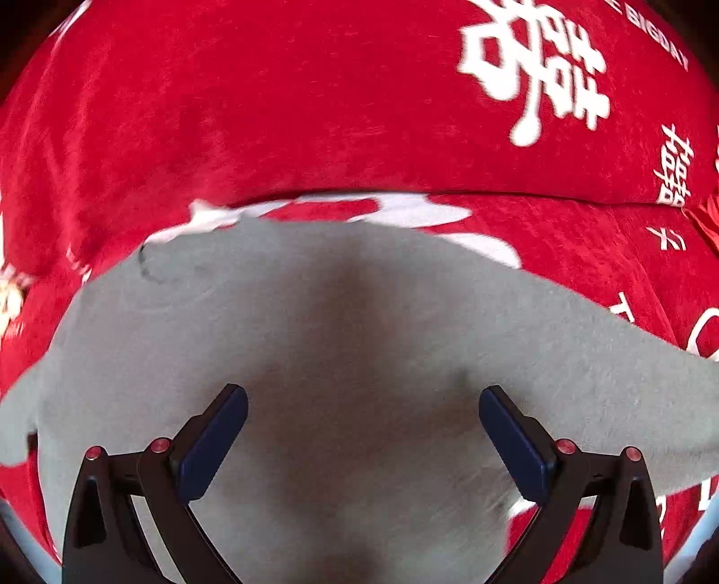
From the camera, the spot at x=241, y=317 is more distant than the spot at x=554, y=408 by 4.7cm.
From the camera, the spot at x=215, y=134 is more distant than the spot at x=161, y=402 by 2.7cm.
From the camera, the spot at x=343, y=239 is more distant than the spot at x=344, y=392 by 5.3cm.
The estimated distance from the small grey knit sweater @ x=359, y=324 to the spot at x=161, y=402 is 13.5cm.
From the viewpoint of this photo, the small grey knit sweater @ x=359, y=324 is 15.0cm away.
